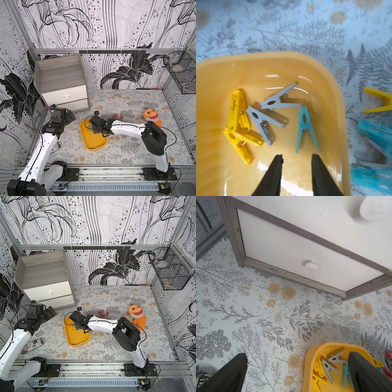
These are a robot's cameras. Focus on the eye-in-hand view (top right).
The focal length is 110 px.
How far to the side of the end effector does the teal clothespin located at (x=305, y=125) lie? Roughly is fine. Right 1 centimeter
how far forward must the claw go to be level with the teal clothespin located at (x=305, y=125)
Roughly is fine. 5 centimeters
